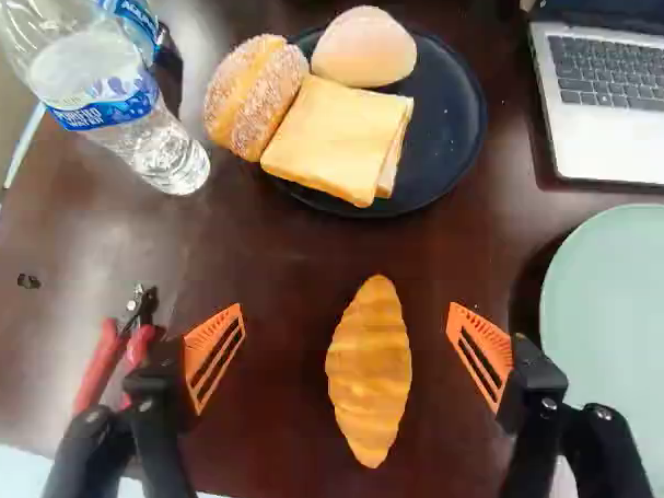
Less than 0.13 m between the lens and the croissant at <369, 371>?
(A) Yes (B) No

(B) No

Estimate the camera's range to the spot at <121, 432>.
(A) 0.184 m (B) 0.103 m

(B) 0.103 m

Depth to the spot at <602, 281>, please.
(A) 0.085 m (B) 0.137 m (C) 0.355 m (D) 0.220 m

(D) 0.220 m

Looking at this photo, is the spot at <140, 78> farther from the camera than the spot at <535, 78>?
(A) Yes (B) No

(B) No

Give an estimate of the distance between the spot at <637, 235> and the croissant at <369, 371>.
(A) 0.154 m (B) 0.288 m

(B) 0.288 m

What's the depth of the spot at <170, 221> in this frame?
(A) 0.135 m (B) 0.269 m (C) 0.380 m (D) 0.190 m

(B) 0.269 m

Depth estimate for the spot at <637, 235>, please.
(A) 0.378 m (B) 0.227 m

(B) 0.227 m

How far back from the lens is the spot at <307, 473>?
(A) 0.106 m (B) 0.387 m (C) 0.055 m (D) 0.202 m

(D) 0.202 m

